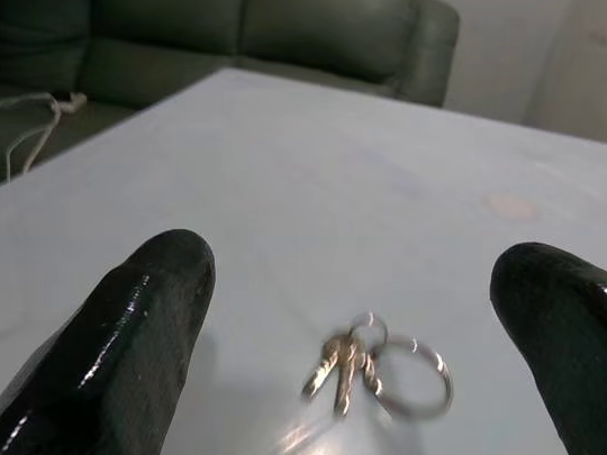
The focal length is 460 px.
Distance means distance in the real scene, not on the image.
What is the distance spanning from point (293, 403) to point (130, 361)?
0.438 ft

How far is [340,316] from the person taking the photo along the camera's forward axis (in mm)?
237

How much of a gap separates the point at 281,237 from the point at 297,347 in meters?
0.102

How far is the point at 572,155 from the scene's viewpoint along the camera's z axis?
0.669 metres

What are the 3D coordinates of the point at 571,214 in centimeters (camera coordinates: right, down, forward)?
(26.6, -1.3, 43.7)

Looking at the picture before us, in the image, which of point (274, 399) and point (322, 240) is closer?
point (274, 399)

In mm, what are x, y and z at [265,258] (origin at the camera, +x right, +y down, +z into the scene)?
(-22, 19, 275)

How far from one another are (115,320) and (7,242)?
22.1 cm

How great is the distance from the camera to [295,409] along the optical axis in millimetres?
183

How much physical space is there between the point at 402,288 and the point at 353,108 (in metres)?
0.477

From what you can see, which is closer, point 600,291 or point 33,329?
point 600,291

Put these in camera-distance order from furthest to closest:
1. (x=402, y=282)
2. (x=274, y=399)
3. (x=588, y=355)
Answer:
(x=402, y=282) > (x=274, y=399) > (x=588, y=355)

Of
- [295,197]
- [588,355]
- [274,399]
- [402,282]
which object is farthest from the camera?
[295,197]

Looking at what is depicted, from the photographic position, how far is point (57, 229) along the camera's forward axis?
0.869ft

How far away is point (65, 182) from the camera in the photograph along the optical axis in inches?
12.47

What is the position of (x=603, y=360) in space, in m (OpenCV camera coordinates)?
(0.045, 0.020, 0.067)

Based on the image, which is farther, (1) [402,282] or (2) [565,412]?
(1) [402,282]

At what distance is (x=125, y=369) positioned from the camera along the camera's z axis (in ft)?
0.205

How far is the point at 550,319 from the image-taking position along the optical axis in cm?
8.0

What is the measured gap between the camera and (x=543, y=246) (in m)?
0.093

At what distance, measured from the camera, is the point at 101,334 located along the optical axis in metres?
0.064

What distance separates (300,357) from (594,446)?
14.7cm

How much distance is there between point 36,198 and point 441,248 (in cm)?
27.0
